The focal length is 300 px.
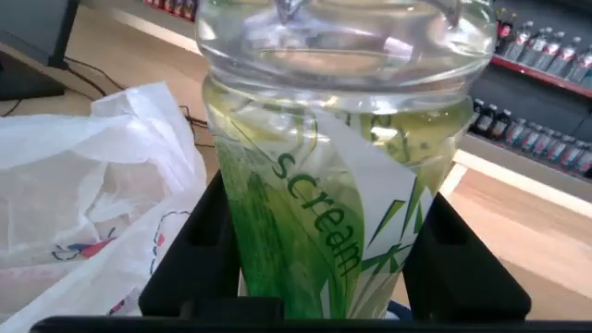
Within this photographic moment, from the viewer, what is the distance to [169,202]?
10.51 inches

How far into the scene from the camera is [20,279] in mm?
240

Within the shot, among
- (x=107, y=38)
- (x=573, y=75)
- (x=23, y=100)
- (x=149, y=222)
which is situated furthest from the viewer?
(x=573, y=75)

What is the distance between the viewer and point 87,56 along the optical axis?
0.656 meters

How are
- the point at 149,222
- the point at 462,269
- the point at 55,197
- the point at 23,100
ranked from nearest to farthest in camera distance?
the point at 462,269 < the point at 149,222 < the point at 55,197 < the point at 23,100

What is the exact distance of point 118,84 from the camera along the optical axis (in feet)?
2.136

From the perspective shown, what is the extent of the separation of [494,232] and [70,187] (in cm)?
62.9

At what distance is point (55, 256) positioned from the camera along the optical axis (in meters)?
0.267

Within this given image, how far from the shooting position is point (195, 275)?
0.069 metres

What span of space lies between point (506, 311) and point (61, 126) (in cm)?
39.5

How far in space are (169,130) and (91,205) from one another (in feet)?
0.395

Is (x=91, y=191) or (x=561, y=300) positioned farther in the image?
(x=561, y=300)

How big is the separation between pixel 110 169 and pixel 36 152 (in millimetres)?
76

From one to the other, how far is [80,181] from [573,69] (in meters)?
1.681

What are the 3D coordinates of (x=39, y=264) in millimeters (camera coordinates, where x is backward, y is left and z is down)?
(-257, 218, 83)

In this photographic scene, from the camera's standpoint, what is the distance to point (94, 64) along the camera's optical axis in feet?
2.148

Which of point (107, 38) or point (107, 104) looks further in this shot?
point (107, 38)

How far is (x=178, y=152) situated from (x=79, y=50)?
54.1 cm

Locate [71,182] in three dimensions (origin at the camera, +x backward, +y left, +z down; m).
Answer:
(-0.330, 0.245, 0.018)

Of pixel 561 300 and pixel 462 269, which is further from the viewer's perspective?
pixel 561 300

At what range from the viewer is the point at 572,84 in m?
1.234

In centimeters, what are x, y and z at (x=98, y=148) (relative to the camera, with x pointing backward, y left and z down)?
(-34.6, 22.6, -2.1)

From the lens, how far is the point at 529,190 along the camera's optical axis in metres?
0.379
